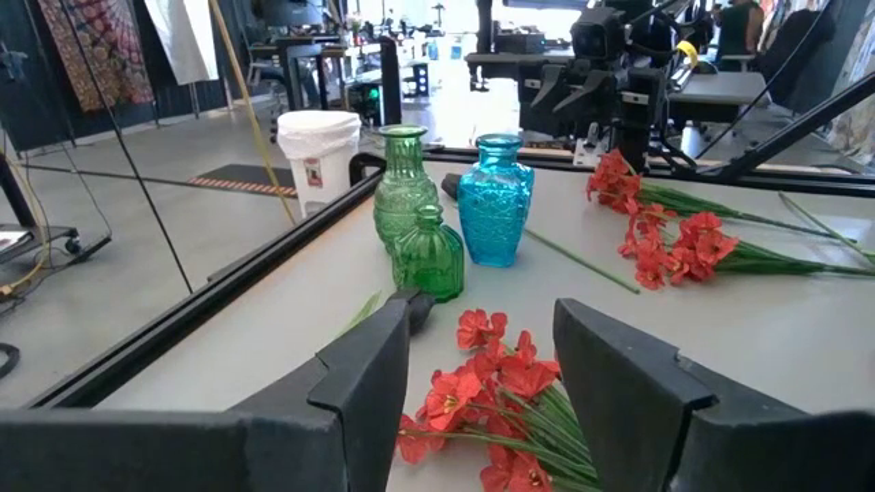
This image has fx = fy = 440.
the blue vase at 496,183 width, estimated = 7.0 centimetres
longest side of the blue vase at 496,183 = 13.3 centimetres
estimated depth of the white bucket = 205.5 centimetres
